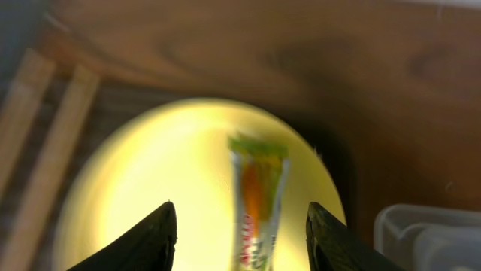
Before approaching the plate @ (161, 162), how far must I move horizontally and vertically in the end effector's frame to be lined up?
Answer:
0.060 m left and 0.027 m down
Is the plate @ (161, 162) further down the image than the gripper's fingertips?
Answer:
no
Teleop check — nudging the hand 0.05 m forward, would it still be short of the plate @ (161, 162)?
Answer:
yes
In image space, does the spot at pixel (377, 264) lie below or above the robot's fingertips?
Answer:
below
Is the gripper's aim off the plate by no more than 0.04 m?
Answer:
no
